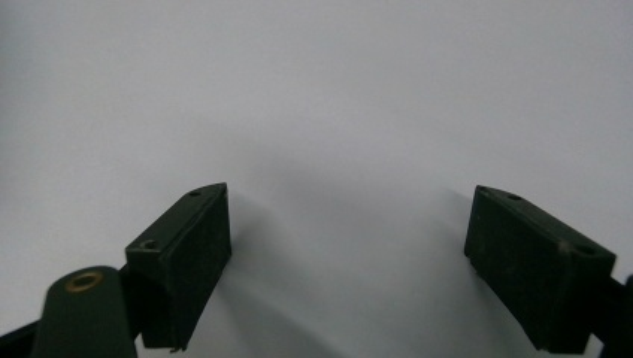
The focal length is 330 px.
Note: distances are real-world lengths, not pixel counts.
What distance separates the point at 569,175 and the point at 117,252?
15.7 centimetres

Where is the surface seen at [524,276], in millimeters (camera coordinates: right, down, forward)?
(45, 21, 69)

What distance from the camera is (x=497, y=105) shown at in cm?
13.4

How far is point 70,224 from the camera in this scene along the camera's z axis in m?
0.108

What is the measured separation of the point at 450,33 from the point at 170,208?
149 millimetres

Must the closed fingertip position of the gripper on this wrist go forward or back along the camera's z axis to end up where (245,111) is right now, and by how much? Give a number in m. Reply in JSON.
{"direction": "forward", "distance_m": 0.019}

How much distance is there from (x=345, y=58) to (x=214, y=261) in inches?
4.25

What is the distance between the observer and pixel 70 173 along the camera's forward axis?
11.7 cm

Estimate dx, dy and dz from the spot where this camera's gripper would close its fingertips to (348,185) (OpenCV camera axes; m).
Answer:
(0.003, -0.004, 0.003)

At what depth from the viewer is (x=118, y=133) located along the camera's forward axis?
0.126 m

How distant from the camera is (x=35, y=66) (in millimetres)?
144

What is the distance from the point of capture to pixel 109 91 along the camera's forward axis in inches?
5.39

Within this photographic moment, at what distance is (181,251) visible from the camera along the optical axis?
0.062 meters

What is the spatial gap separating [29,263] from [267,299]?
0.077m

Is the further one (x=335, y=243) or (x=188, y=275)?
(x=335, y=243)

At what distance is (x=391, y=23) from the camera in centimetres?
16.0

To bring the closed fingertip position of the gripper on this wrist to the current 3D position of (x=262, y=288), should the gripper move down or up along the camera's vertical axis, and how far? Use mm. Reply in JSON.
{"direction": "down", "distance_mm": 27}

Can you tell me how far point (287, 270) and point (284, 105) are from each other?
67mm

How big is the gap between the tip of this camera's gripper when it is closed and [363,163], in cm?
1.7

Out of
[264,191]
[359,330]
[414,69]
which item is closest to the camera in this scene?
[359,330]

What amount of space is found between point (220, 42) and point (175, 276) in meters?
0.125

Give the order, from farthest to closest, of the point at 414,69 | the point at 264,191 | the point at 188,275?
the point at 414,69
the point at 264,191
the point at 188,275

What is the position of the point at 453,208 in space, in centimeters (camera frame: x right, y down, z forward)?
(4.7, 1.0, 11.2)

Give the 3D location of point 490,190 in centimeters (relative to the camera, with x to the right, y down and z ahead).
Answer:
(4.4, 0.3, 8.2)

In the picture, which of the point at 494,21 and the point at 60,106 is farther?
the point at 494,21

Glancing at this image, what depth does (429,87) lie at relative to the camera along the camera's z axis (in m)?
0.139

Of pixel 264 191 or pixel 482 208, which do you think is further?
pixel 264 191
